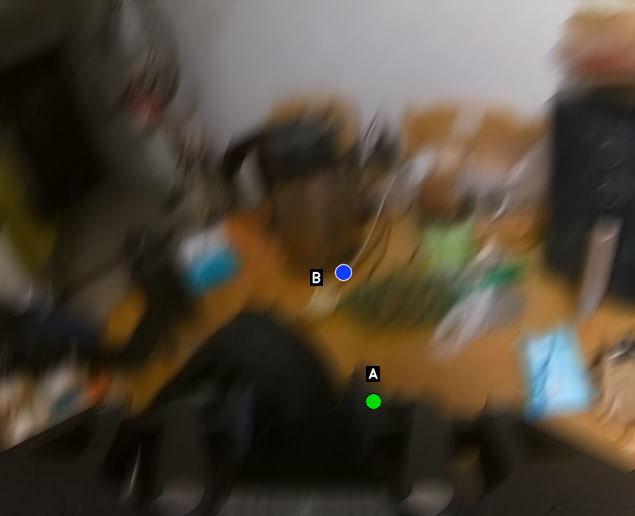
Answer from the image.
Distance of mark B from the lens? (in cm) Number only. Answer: 71.6
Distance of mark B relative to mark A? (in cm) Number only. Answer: 60.3
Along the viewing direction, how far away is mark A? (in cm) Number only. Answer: 11.4
